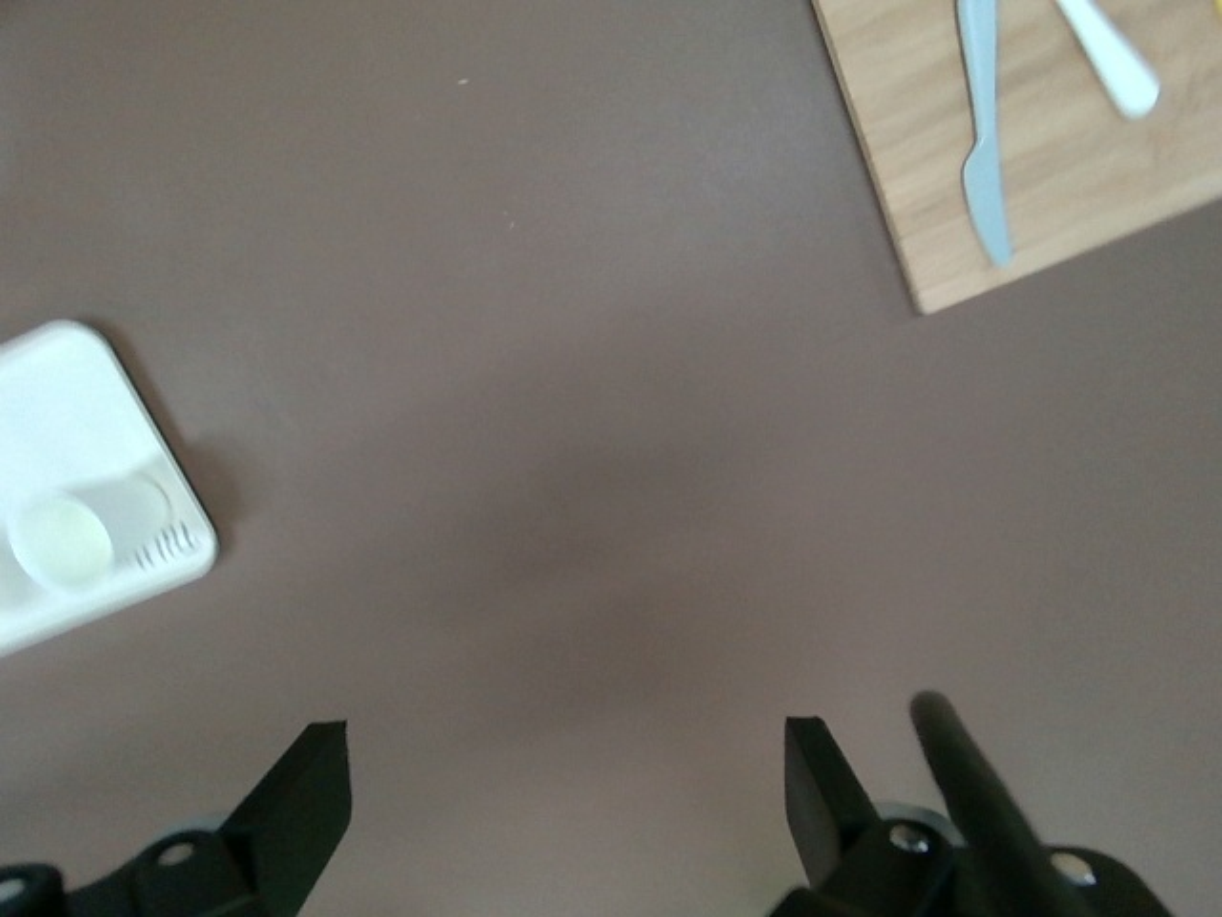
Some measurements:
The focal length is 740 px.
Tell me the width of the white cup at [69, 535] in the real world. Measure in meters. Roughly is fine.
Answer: 0.07m
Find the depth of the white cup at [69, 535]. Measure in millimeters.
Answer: 532mm
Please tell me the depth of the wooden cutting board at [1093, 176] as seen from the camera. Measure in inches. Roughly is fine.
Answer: 19in
